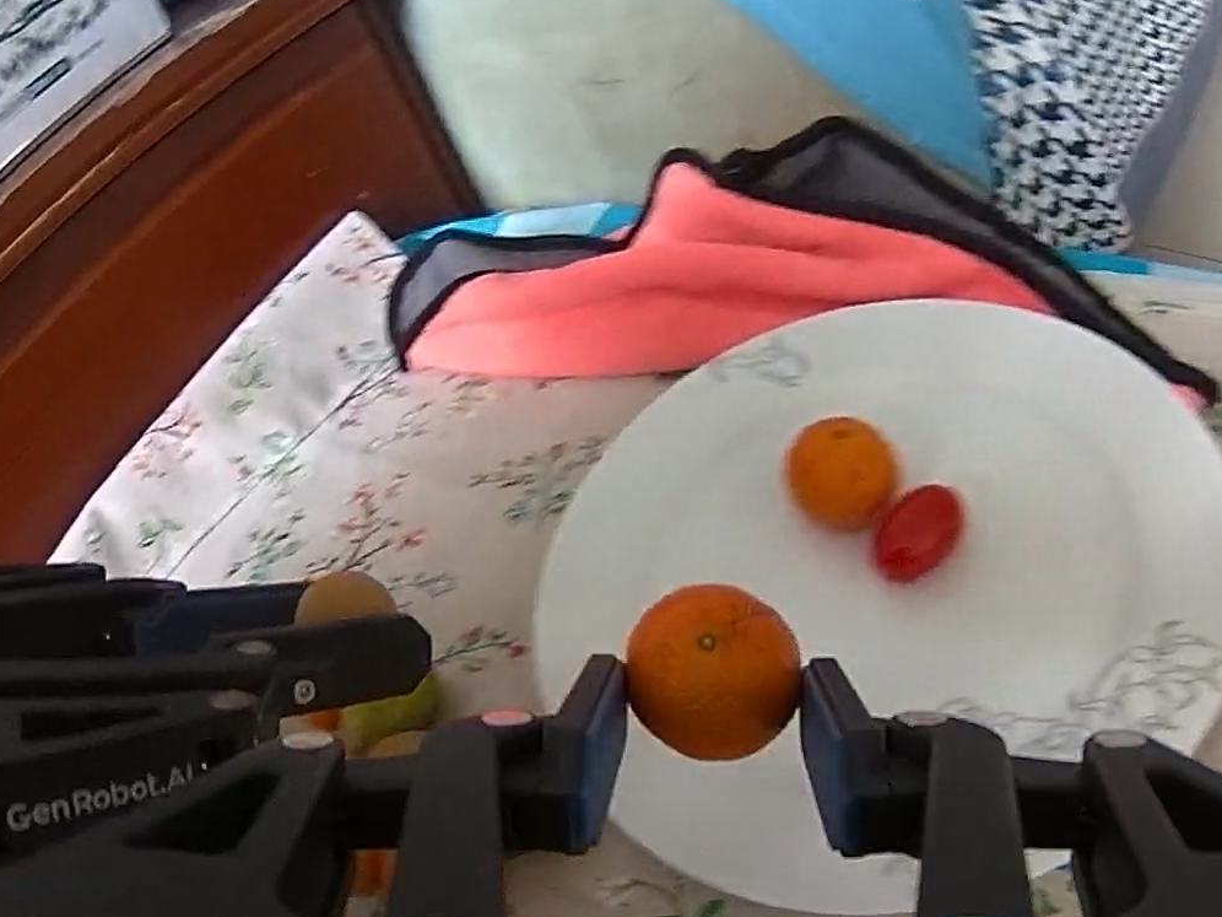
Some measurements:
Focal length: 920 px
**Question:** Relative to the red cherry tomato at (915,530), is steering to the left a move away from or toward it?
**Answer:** Away from

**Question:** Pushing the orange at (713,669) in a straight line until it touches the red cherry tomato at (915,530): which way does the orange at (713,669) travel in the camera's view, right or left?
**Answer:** Right

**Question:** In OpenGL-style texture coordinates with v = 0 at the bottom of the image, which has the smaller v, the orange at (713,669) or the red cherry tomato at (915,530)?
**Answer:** The orange

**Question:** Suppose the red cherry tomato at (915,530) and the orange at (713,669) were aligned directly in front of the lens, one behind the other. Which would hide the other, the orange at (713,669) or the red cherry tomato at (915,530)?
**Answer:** The orange

